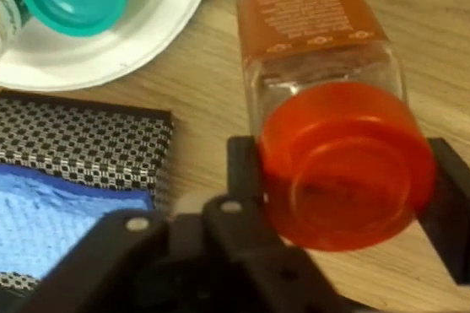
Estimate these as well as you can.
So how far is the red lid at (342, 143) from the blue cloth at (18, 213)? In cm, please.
23.2 cm

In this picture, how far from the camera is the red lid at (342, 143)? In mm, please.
140 mm

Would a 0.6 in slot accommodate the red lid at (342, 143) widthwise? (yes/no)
No

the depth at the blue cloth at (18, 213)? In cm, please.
32.2 cm

